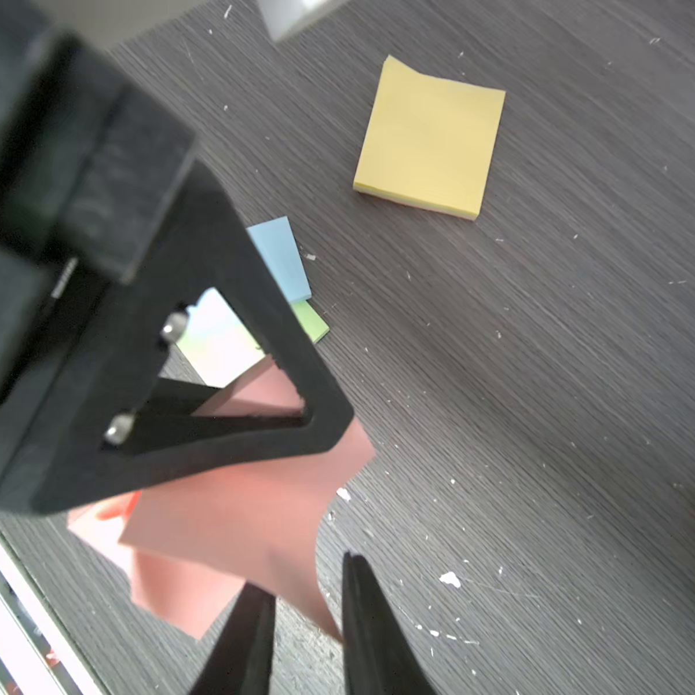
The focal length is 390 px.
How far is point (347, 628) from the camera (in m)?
0.086
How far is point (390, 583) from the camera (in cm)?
21.7
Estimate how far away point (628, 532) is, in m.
0.206
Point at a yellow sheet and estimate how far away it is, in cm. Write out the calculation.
Position in the image: (427, 150)
Endpoints: (414, 205), (446, 80)
Apparent span = √((446 - 414)² + (205 - 80)²) = 129 px
Real span ≈ 7.6 cm
Depth = focal length · real span / apparent span = 390 · 7.6 / 129 = 23.0 cm
